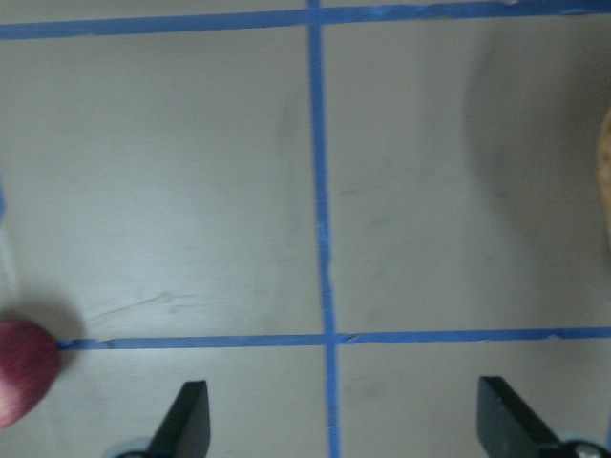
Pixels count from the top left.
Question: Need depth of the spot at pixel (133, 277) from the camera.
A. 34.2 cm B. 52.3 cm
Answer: A

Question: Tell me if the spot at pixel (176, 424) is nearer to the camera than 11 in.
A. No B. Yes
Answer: B

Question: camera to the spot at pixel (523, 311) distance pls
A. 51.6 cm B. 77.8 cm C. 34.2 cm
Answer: C

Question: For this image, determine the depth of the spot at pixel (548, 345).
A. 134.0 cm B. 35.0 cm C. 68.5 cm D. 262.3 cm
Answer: B

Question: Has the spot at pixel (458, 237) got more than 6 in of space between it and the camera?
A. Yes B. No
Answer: A

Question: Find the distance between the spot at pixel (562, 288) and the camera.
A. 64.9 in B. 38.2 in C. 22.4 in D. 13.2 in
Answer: D

